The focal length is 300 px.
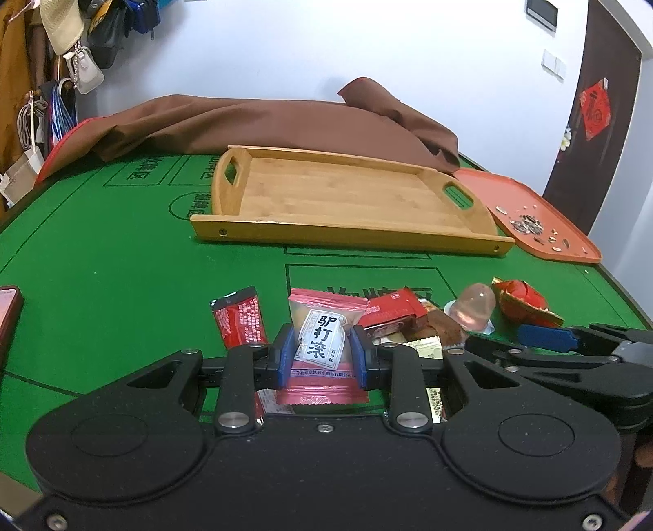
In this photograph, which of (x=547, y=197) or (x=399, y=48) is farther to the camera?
(x=547, y=197)

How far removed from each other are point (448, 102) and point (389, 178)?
0.786 metres

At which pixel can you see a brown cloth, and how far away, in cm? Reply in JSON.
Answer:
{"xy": [265, 123], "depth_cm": 49.8}

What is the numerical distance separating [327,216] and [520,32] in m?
1.298

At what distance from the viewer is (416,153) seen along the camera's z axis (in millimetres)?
580

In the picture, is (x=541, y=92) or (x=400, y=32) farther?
(x=541, y=92)

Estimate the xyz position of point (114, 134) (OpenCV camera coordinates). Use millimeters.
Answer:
(-352, -204, 391)

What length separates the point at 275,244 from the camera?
297 millimetres

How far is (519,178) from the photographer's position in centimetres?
122.2

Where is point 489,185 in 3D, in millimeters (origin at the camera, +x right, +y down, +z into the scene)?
(370, -162, 605)

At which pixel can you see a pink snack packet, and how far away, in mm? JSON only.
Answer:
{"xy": [325, 327], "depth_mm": 149}

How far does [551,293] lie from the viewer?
307 mm

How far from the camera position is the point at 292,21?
774 mm

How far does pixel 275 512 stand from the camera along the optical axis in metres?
0.035

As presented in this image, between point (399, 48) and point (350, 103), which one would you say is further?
point (399, 48)

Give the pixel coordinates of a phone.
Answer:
(6, 315)

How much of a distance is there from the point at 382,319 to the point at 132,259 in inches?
8.88

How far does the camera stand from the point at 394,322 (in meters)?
0.195

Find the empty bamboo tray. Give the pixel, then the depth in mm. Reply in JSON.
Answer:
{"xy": [347, 196], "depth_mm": 395}

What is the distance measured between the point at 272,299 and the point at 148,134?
0.405 meters

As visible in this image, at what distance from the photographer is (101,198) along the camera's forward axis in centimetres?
32.6
